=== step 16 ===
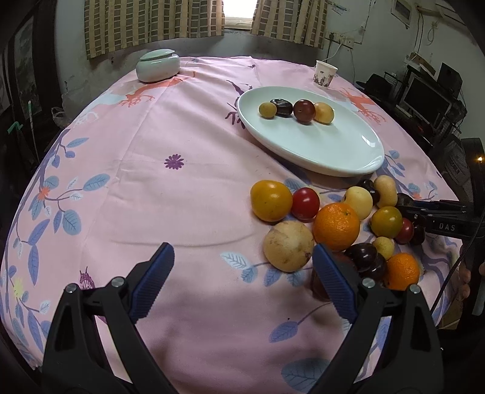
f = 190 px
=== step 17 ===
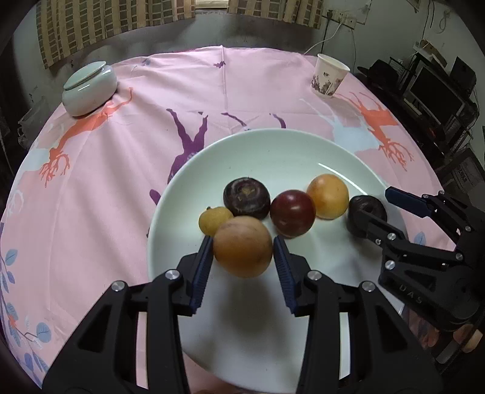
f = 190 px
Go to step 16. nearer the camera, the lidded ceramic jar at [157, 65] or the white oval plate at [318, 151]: The white oval plate
